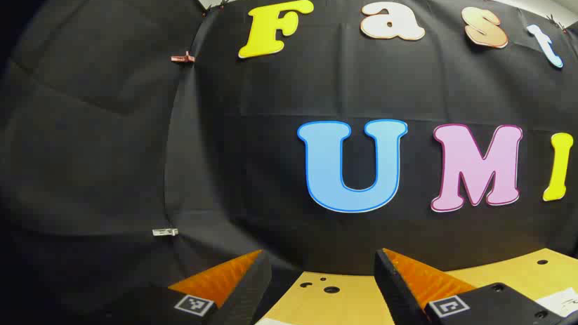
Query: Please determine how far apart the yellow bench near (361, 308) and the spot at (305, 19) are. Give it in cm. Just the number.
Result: 103.1
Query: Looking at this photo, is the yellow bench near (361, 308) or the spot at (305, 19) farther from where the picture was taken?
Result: spot at (305, 19)
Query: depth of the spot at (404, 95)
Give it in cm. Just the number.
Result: 52.7
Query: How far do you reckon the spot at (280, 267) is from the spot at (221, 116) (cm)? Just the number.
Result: 65.0
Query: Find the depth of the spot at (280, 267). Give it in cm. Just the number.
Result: 76.0
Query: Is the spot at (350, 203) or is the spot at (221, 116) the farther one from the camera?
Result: spot at (221, 116)
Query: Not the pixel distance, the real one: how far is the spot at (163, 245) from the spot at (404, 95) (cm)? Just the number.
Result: 95.0
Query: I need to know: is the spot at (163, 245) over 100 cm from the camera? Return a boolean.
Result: false
